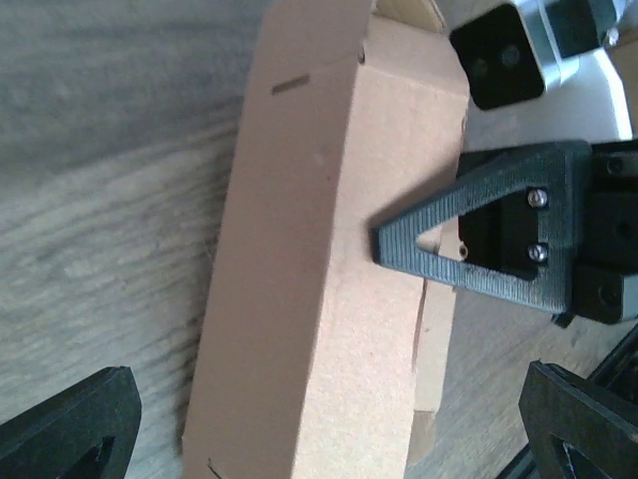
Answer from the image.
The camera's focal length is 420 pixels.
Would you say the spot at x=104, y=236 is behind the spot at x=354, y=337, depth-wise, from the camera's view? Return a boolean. True
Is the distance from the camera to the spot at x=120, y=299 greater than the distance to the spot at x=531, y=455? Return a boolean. False
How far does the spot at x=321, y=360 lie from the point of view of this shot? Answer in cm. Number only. 15
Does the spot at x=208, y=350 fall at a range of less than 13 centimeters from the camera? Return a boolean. False
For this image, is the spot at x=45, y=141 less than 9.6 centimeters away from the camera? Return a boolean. False
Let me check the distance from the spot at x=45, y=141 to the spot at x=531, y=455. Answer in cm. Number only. 44
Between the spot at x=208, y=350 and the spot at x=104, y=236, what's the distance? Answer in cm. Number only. 8
